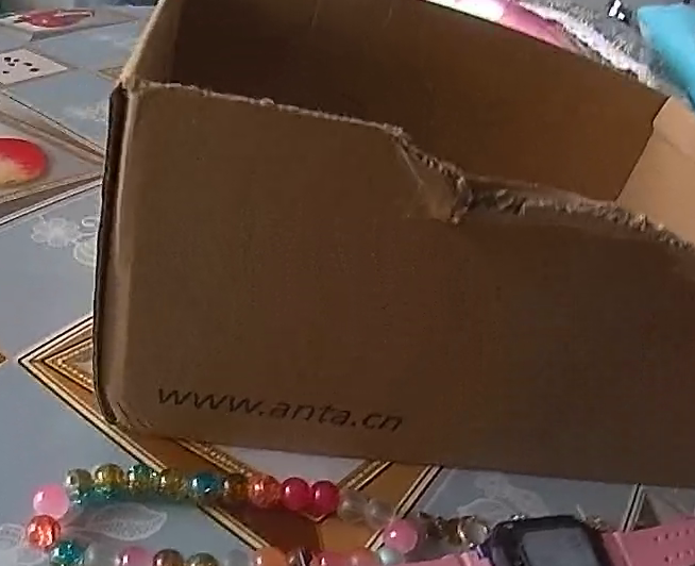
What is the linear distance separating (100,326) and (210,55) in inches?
8.48

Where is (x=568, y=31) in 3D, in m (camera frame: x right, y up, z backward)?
(0.326, 0.381, -0.876)

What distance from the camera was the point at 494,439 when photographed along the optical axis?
0.707 ft

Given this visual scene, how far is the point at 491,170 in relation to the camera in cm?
41.4

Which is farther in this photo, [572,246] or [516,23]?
[516,23]

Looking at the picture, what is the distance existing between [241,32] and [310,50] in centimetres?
3.9

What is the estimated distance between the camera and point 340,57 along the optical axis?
0.352m

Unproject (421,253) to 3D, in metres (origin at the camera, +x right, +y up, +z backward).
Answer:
(0.019, 0.008, -0.164)

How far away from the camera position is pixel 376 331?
0.586 ft

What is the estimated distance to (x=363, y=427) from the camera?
0.665ft

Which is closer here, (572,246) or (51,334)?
(572,246)

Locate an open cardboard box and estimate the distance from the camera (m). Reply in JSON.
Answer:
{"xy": [436, 322], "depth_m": 0.179}

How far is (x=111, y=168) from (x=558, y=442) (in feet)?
0.568

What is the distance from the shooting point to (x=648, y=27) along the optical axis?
902 mm

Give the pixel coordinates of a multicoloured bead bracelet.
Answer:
[181,525]

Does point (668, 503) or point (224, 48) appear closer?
point (668, 503)

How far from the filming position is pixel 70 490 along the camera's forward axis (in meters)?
0.165

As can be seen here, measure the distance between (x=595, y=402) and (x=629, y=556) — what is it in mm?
55

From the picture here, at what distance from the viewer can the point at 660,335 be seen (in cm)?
19.2
